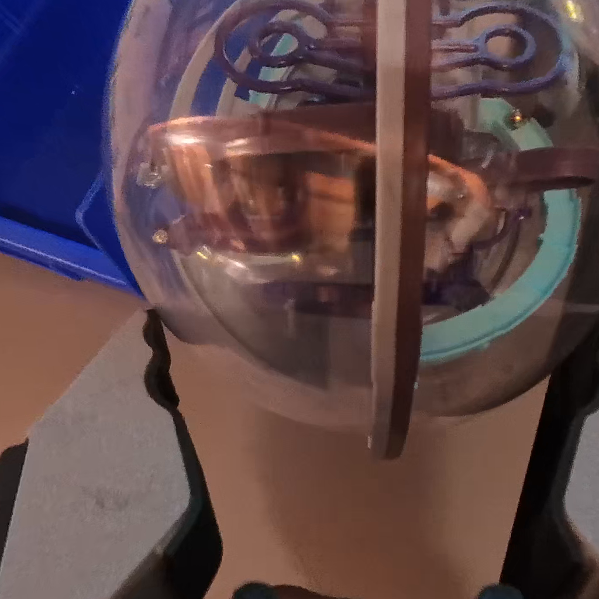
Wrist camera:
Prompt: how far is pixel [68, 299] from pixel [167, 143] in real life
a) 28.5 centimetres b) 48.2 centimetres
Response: a) 28.5 centimetres

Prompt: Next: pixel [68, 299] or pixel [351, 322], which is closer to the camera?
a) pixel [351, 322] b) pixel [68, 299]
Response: a) pixel [351, 322]

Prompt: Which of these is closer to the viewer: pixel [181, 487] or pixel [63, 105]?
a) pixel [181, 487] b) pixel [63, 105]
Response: a) pixel [181, 487]

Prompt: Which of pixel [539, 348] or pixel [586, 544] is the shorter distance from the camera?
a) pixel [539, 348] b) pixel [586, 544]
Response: b) pixel [586, 544]

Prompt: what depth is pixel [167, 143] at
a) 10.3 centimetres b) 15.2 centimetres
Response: a) 10.3 centimetres

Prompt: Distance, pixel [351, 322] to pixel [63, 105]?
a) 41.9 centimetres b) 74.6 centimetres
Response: a) 41.9 centimetres

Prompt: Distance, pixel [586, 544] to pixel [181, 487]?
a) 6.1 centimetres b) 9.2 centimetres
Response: a) 6.1 centimetres

